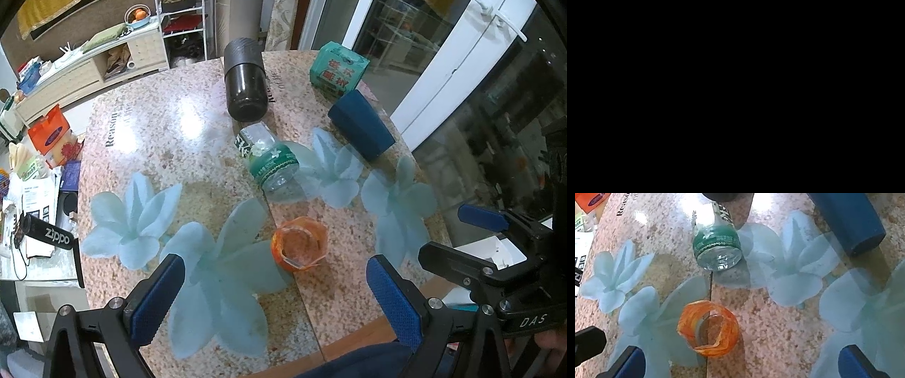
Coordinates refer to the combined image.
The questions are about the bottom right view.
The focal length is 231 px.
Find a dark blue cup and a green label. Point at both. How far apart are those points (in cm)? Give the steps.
Dark blue cup: pixel (847, 210), depth ≈ 25.8 cm
Green label: pixel (717, 242), depth ≈ 28.1 cm
Offset across the image ≈ 16.7 cm
Depth offset = 28.1 - 25.8 = 2.3 cm
Straight-line distance = √(offset across the image² + depth offset²) = √(16.7² + 2.3²) = 16.9 cm
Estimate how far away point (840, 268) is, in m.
0.292
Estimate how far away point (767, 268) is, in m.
0.320
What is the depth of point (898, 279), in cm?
26.3
